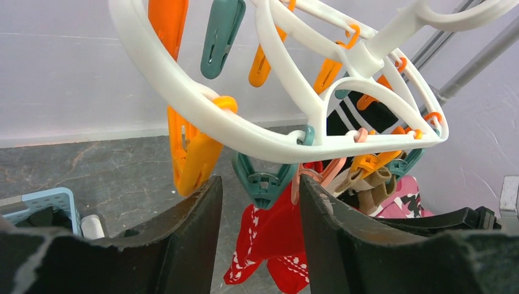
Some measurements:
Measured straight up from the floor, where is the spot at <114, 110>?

Around 6.0cm.

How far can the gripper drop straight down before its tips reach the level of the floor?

Around 42.4cm.

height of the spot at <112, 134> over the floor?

Around 0.0cm.

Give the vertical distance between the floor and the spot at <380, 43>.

Around 47.7cm.

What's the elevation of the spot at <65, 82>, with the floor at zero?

Around 13.9cm.

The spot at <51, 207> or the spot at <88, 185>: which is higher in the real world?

The spot at <51, 207>.

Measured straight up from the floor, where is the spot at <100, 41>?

Around 22.6cm.

